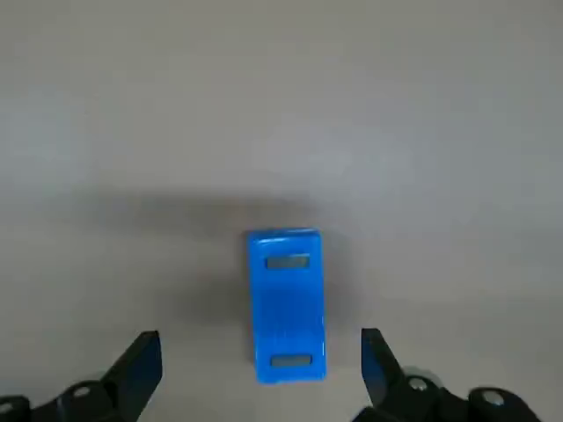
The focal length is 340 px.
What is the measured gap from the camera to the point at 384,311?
274 mm

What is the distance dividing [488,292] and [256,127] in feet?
0.75

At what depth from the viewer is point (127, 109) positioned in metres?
0.27

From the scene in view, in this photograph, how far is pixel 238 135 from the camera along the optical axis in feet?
0.87

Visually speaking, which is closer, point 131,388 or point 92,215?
point 131,388

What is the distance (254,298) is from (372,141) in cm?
14.9

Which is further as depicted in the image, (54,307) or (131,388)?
(54,307)

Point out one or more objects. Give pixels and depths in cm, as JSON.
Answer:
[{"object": "small blue block eraser", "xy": [283, 303], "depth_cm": 24.2}]

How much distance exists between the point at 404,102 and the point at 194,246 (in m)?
0.20

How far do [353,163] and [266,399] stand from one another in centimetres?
20.6

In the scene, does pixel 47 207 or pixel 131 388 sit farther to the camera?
pixel 47 207

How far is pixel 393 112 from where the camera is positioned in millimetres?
263

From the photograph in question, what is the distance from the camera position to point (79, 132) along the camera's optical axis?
0.27 m

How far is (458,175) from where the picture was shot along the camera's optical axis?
0.874 feet

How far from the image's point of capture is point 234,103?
264mm

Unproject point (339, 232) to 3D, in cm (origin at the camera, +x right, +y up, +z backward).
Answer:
(4.5, -1.6, -27.0)

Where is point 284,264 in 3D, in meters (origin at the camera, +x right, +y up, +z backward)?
(0.001, -0.037, -0.242)

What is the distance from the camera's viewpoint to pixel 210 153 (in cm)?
26.7
